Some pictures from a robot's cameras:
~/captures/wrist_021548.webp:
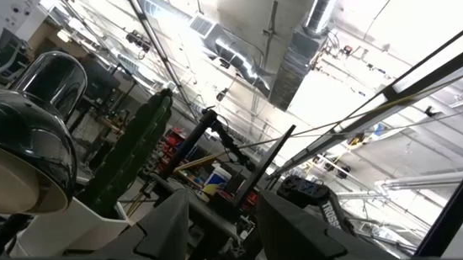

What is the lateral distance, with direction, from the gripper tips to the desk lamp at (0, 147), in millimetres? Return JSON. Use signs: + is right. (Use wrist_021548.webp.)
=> {"right_mm": -141}
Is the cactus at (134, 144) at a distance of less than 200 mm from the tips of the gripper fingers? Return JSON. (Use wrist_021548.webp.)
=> {"result": false}
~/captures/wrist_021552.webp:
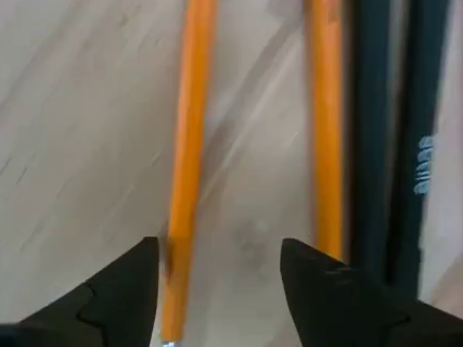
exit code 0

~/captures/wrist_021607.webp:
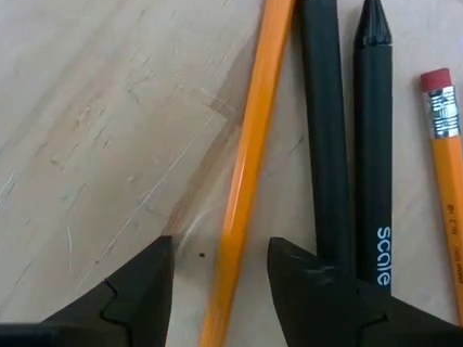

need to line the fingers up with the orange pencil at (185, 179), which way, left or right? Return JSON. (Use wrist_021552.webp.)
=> {"result": "left"}
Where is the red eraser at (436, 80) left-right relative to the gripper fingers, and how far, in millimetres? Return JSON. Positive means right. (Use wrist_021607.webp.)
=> {"right_mm": 59}
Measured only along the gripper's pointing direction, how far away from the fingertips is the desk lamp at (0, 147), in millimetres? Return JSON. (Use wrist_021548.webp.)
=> {"result_mm": 70}
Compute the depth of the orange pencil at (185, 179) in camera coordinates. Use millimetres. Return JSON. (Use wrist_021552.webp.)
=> {"result_mm": 105}
